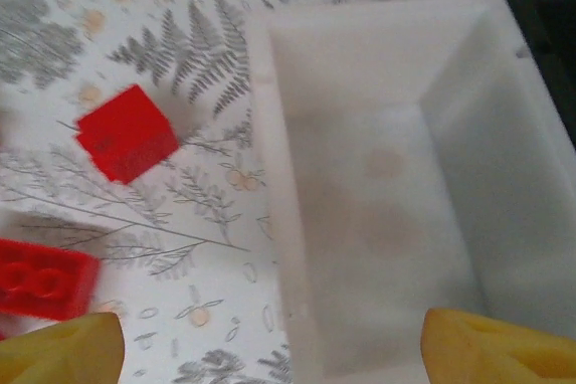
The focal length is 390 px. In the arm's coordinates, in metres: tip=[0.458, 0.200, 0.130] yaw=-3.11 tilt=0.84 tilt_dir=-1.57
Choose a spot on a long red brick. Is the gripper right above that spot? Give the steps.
Long red brick: pixel (19, 276)
Where the gripper would land: (264, 340)
Error right in the picture ≈ -0.114 m
Error up in the picture ≈ 0.029 m
Picture right, in the arm's axes = (cos(yaw), sin(yaw)) = (cos(-3.11), sin(-3.11)) = (-1.000, -0.032)
Picture up, in the arm's axes = (-sin(yaw), cos(yaw)) = (0.032, -1.000)
Move = error right × picture right + error up × picture up = -0.114 × (-1.000, -0.032) + 0.029 × (0.032, -1.000) = (0.115, -0.025) m
Goal = tip + move = (0.458, 0.200) + (0.115, -0.025) = (0.573, 0.175) m
Distance to move = √(0.115² + (-0.025)²) = 0.118 m
Lined up (within 0.02 m)? 0.118 ≥ 0.02, so no
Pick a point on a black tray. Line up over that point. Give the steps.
Black tray: pixel (552, 30)
Where the gripper would land: (264, 340)
Error right in the picture ≈ 0.140 m
Error up in the picture ≈ 0.135 m
Picture right, in the arm's axes = (cos(yaw), sin(yaw)) = (cos(-3.11), sin(-3.11)) = (-1.000, -0.032)
Picture up, in the arm's axes = (-sin(yaw), cos(yaw)) = (0.032, -1.000)
Move = error right × picture right + error up × picture up = 0.140 × (-1.000, -0.032) + 0.135 × (0.032, -1.000) = (-0.136, -0.139) m
Goal = tip + move = (0.458, 0.200) + (-0.136, -0.139) = (0.322, 0.061) m
Distance to move = √((-0.136)² + (-0.139)²) = 0.194 m
Lined up before the move (within 0.02 m)? 0.194 ≥ 0.02, so no
